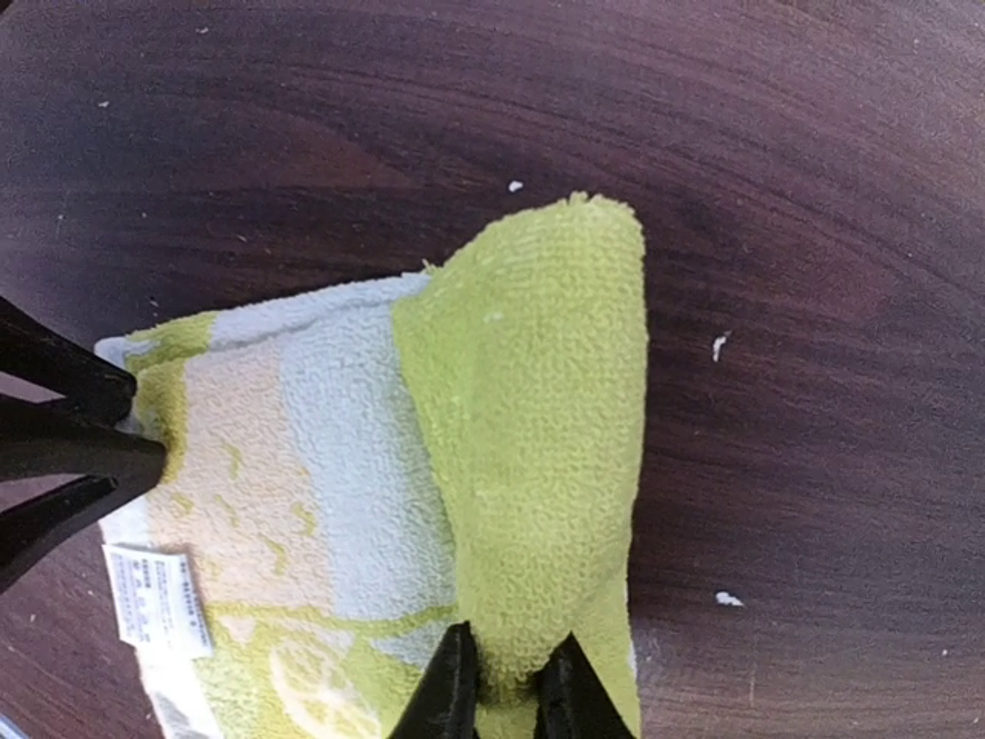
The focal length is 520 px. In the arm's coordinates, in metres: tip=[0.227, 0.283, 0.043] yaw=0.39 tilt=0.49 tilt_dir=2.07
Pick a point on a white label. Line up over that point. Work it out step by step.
White label: pixel (159, 615)
Going straight down, the gripper lands at: (508, 645)
Gap right in the image ≈ -0.100 m
Gap up in the image ≈ -0.012 m (measured in the arm's xy plane; from this camera angle, the point appears above the landing spot)
Image right, in the arm's axes = (cos(yaw), sin(yaw)) = (cos(0.39), sin(0.39)) = (0.925, 0.380)
Image up, in the arm's axes = (-sin(yaw), cos(yaw)) = (-0.380, 0.925)
Move = gap right * image right + gap up * image up = -0.100 * (0.925, 0.380) + (-0.012) * (-0.380, 0.925) = (-0.088, -0.049) m
Goal = tip + move = (0.227, 0.283) + (-0.088, -0.049) = (0.139, 0.234) m
Length of the move = sqrt((-0.088)^2 + (-0.049)^2) = 0.101 m
Lined up before the move (within 0.02 m)? 0.101 >= 0.02, so no
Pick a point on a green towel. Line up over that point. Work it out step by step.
Green towel: pixel (520, 345)
Going straight down, the gripper lands at: (508, 645)
Gap right in the image ≈ 0.004 m
Gap up in the image ≈ 0.057 m
Image right, in the arm's axes = (cos(yaw), sin(yaw)) = (cos(0.39), sin(0.39)) = (0.925, 0.380)
Image up, in the arm's axes = (-sin(yaw), cos(yaw)) = (-0.380, 0.925)
Move = gap right * image right + gap up * image up = 0.004 * (0.925, 0.380) + 0.057 * (-0.380, 0.925) = (-0.018, 0.054) m
Goal = tip + move = (0.227, 0.283) + (-0.018, 0.054) = (0.209, 0.337) m
Length of the move = sqrt((-0.018)^2 + 0.054^2) = 0.057 m
Lined up before the move (within 0.02 m)? 0.057 >= 0.02, so no
